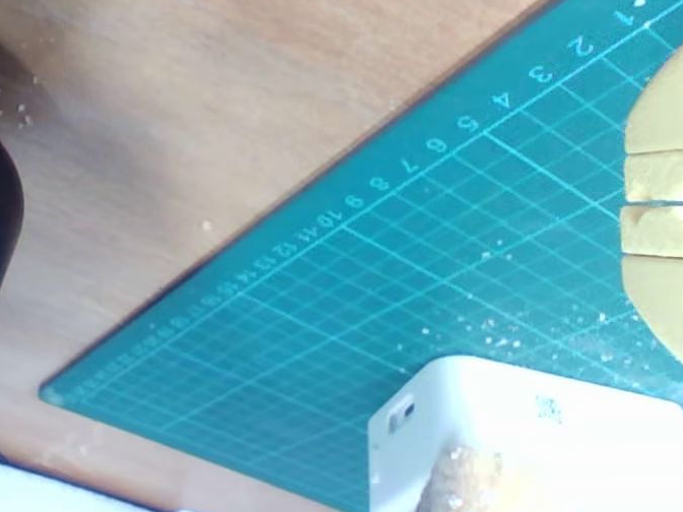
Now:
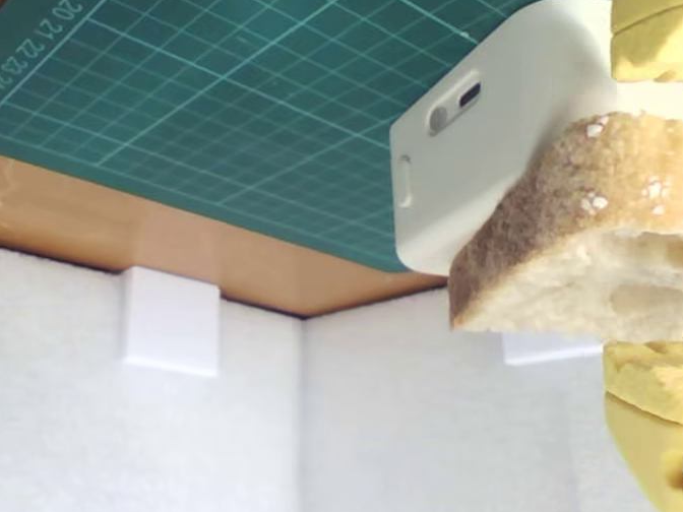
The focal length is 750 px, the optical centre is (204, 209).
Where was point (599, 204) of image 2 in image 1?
[457, 503]
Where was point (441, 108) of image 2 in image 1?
[395, 415]
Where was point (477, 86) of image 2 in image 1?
[412, 405]
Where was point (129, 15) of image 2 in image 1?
[189, 346]
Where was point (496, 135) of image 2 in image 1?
[421, 443]
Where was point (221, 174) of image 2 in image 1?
[250, 443]
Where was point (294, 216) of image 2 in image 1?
[309, 478]
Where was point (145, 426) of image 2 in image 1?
out of view
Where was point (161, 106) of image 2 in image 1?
[207, 396]
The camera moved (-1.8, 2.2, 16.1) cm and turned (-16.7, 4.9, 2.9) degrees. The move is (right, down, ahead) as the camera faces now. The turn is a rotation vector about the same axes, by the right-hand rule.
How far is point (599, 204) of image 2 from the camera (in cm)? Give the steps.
In image 1: (457, 503)
Lens distortion: too large to triangulate
Estimated depth ≈ 19.5 cm
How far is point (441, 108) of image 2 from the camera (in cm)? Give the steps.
In image 1: (395, 415)
Lens distortion: small
With the camera's turn undone = (395, 415) rotated by (16.7, -4.9, -2.9) degrees = (327, 182)
Disparity in x = 327 - 441 = -114 px
Pixels from centre = 327 - 204 = 123 px
Depth = (focal length × move right - pixels from centre × move ahead) / disparity = (750 × (-1.8) - 123 × 16.1) / (-114) = (-1350 - 1980.3) / (-114) = -3330.3 / (-114) = 29.2 cm
